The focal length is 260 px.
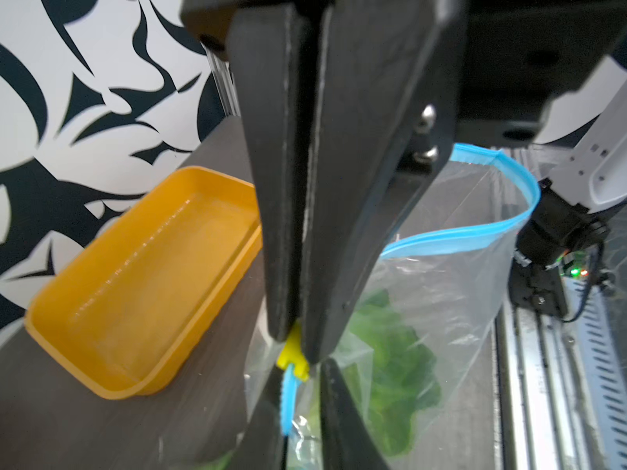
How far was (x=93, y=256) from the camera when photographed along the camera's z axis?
0.420 meters

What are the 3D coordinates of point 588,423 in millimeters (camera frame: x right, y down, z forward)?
(319, 206, 329)

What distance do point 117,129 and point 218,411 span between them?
1.746ft

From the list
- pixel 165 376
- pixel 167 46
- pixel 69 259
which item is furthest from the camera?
pixel 167 46

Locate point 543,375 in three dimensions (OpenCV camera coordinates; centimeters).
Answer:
(29.5, 17.0, 35.9)

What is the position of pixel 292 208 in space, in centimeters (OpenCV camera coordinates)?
(-0.6, -0.7, 6.8)

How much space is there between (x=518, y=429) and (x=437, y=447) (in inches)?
3.88

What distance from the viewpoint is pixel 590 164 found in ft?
0.991

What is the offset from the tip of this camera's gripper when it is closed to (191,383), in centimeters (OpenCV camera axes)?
(-16.6, 14.6, 26.8)

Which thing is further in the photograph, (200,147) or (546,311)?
(200,147)

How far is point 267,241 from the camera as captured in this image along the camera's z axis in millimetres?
71

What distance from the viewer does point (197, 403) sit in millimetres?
351

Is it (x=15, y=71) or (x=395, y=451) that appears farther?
(x=15, y=71)

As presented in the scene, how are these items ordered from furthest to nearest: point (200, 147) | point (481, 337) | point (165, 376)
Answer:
point (200, 147), point (481, 337), point (165, 376)

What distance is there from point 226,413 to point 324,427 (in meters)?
0.337

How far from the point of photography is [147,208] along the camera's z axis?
1.582 ft

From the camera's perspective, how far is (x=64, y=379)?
369 millimetres

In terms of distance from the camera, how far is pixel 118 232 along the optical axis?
44.6 centimetres

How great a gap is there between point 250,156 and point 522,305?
48.3 centimetres

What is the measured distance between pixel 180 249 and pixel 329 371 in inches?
18.65

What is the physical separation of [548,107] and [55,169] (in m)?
0.627

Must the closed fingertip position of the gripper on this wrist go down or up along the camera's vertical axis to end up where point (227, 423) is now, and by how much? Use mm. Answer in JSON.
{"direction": "down", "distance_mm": 178}

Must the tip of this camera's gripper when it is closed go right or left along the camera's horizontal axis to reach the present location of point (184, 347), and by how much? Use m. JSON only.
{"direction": "left", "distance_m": 0.170}

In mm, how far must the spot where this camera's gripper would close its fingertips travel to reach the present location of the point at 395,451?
305

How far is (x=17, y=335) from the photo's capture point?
16.06 inches

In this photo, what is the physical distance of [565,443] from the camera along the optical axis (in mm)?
319

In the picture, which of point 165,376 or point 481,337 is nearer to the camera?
point 165,376
